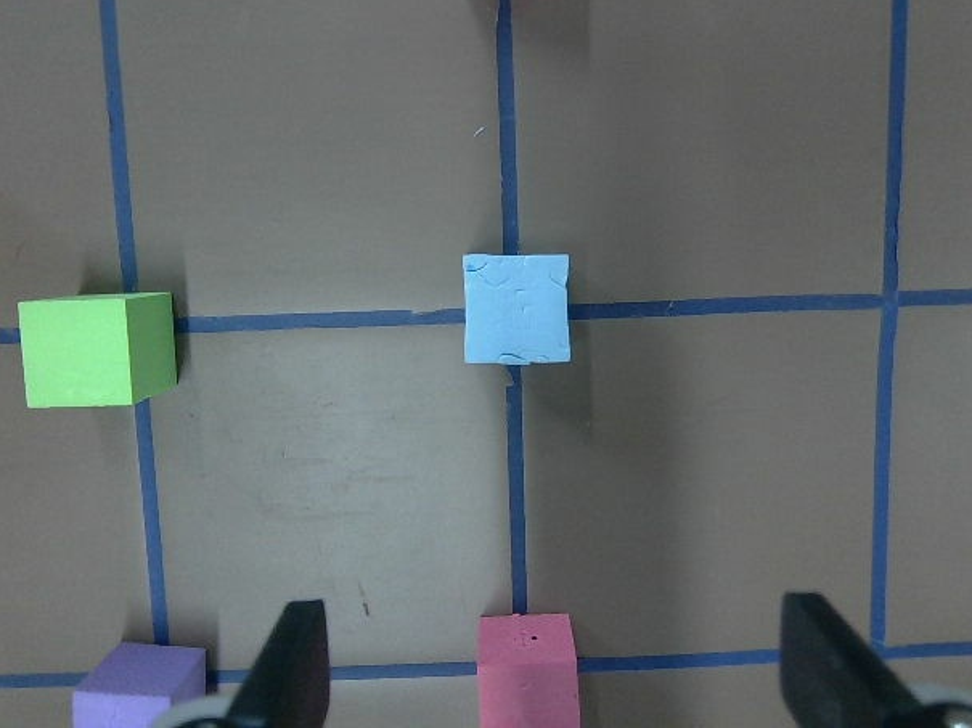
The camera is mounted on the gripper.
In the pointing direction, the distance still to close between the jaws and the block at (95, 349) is 25 centimetres.
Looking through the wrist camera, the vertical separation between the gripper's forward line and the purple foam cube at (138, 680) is 18 centimetres down.
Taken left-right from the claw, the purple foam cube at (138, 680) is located 23 centimetres to the left.
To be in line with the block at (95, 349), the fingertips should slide 23 centimetres to the left.
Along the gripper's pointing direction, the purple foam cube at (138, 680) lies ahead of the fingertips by 27 centimetres.
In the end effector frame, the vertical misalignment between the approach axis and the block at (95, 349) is 3 centimetres up.
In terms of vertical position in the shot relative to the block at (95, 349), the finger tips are further down.
